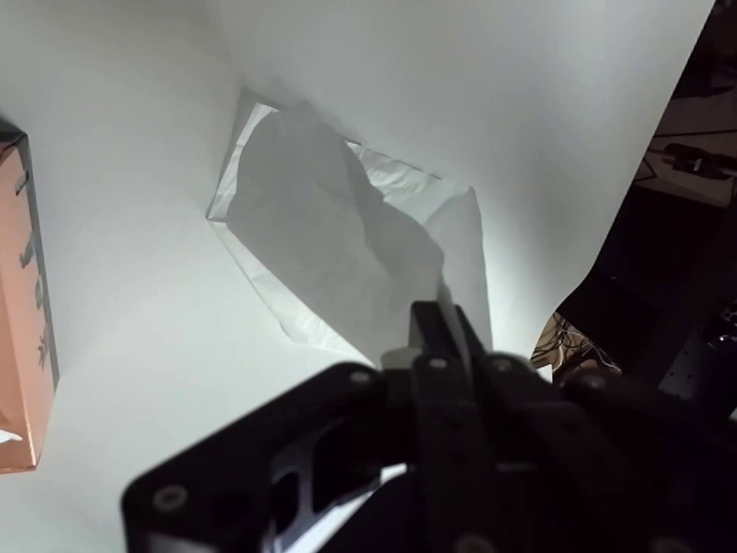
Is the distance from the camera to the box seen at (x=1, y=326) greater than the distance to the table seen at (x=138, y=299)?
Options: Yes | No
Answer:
No
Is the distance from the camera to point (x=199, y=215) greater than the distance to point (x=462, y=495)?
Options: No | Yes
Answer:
Yes
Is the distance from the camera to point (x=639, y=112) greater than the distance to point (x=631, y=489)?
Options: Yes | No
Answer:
Yes
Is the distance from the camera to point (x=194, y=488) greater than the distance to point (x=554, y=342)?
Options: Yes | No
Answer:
No
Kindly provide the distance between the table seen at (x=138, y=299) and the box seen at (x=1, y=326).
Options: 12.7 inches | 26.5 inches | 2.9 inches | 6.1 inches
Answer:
6.1 inches
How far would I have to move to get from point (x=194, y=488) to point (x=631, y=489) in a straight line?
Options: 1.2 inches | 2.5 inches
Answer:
2.5 inches
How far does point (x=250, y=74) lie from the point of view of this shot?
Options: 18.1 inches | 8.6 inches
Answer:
18.1 inches
